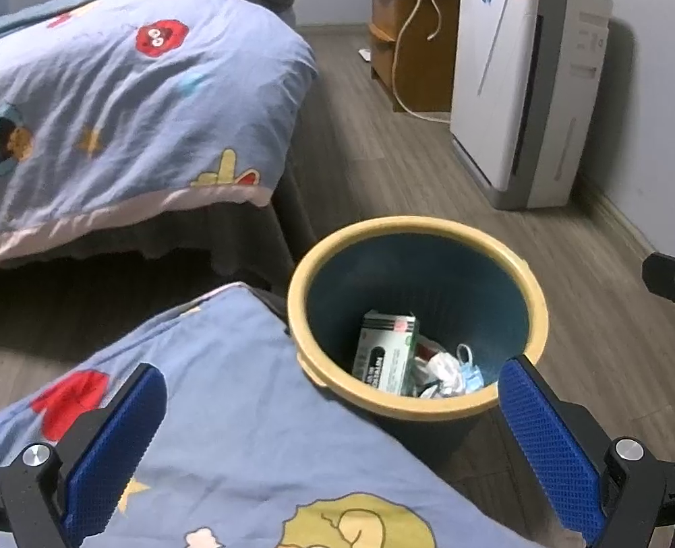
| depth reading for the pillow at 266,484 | 29.4 centimeters |
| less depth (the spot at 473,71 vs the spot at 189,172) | The spot at 189,172 |
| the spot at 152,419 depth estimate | 9.8 centimeters |
